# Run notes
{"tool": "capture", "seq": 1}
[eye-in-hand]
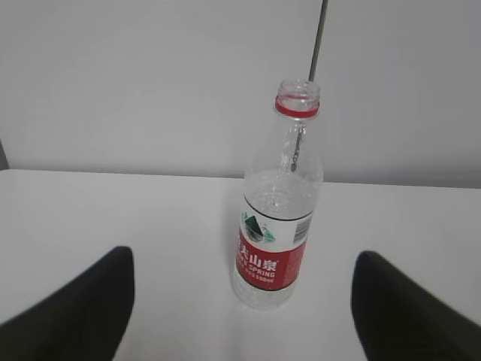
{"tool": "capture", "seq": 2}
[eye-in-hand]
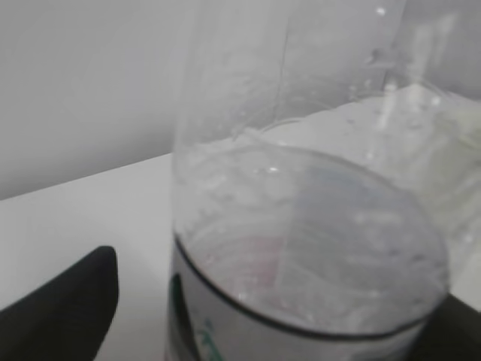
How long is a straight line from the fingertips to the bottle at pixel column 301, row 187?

228 millimeters

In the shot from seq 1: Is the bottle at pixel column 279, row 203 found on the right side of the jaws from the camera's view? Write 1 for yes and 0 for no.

1

